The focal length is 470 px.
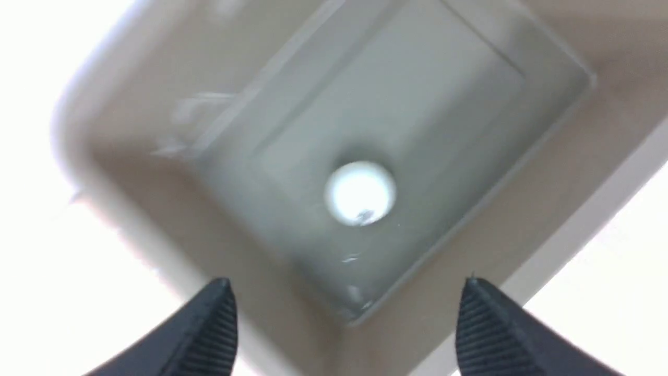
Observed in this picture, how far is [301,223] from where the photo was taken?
0.316 metres

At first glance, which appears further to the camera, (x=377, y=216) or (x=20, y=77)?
(x=20, y=77)

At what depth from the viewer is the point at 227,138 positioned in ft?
1.048

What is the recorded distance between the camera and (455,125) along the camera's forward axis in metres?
0.312

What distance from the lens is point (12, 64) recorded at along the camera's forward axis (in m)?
0.333

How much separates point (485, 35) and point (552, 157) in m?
0.093

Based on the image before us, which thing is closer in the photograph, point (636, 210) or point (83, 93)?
point (83, 93)

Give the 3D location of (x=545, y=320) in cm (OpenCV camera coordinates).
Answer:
(13.5, 8.2, 30.7)

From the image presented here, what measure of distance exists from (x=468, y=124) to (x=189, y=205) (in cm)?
18.6

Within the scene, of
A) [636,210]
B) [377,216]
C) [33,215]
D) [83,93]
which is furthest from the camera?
[33,215]

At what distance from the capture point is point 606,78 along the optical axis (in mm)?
303

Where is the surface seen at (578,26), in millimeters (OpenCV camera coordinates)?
(151, -105, 296)

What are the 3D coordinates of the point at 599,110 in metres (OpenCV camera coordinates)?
(0.157, -0.050, 0.284)

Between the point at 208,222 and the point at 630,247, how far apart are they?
0.269m

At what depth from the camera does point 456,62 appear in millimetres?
313

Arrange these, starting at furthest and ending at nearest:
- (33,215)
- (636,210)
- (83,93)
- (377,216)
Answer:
(33,215)
(636,210)
(377,216)
(83,93)

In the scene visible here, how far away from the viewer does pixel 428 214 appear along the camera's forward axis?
312 mm

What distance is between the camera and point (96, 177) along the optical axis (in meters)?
0.231

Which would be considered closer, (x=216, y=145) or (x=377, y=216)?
(x=377, y=216)

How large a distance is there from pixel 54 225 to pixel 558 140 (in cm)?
34.3

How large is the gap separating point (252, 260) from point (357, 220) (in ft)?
0.226

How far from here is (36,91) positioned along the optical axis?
332 mm
